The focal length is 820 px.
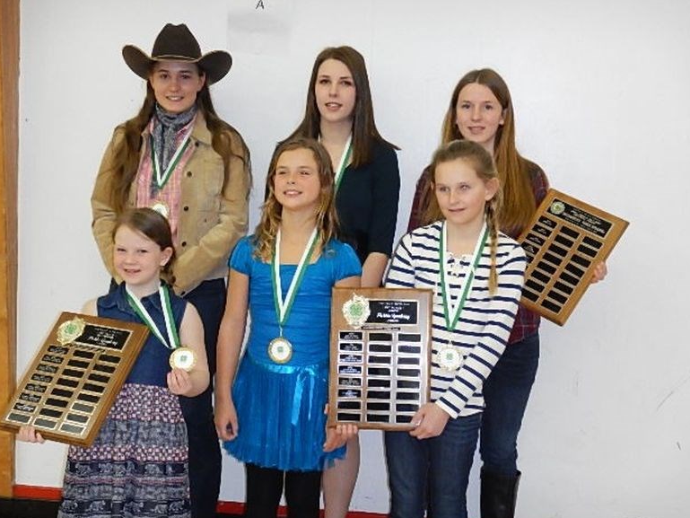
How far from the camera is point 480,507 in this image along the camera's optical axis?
3111 mm

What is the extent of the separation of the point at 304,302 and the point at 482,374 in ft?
1.86

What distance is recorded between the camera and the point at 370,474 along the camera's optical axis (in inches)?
136

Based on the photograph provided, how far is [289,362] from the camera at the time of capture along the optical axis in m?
2.47

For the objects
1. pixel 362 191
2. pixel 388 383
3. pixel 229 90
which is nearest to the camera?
pixel 388 383

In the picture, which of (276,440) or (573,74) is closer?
(276,440)

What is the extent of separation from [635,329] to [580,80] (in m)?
1.00

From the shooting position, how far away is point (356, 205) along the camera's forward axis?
2774 mm

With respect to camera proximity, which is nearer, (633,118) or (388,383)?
(388,383)

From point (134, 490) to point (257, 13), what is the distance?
1880mm

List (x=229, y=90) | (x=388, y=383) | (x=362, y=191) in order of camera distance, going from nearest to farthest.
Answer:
(x=388, y=383)
(x=362, y=191)
(x=229, y=90)

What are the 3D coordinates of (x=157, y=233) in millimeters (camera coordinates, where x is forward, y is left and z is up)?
(2421, 553, 74)

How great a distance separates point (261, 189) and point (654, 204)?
155 cm

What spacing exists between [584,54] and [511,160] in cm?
75

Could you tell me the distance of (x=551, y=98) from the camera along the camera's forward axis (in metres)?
3.20

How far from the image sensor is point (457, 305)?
237 cm

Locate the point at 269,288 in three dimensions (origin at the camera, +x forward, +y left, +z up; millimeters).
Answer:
(2497, 229, -90)

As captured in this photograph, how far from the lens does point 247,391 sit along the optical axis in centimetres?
252

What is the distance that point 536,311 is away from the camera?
2.60 metres

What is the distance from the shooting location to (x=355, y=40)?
3.23 metres

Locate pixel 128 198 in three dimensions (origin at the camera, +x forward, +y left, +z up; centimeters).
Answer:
(283, 74, 21)

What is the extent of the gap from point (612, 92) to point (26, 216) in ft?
7.95
